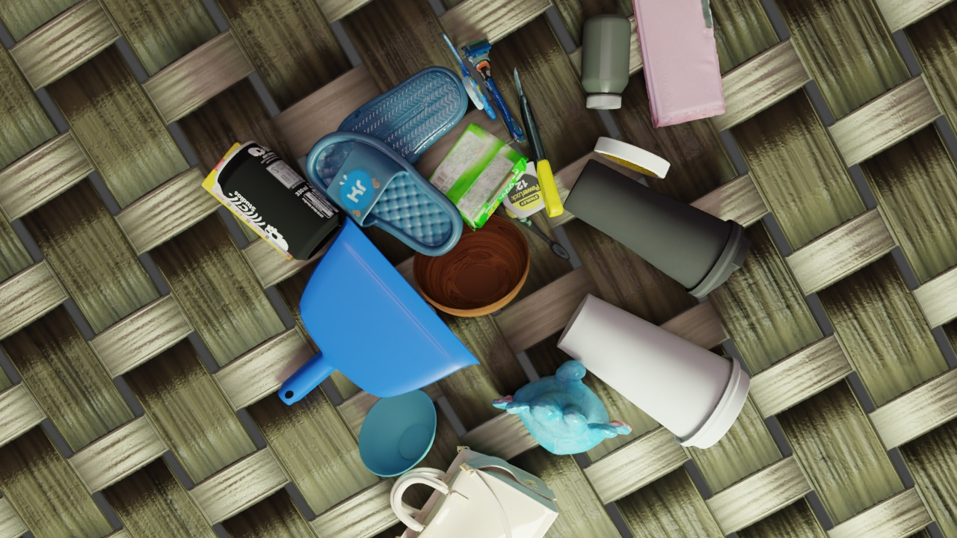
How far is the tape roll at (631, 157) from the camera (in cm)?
85.6
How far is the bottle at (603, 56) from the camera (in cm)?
85.8
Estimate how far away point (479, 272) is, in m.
0.847
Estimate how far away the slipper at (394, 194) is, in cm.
83.6
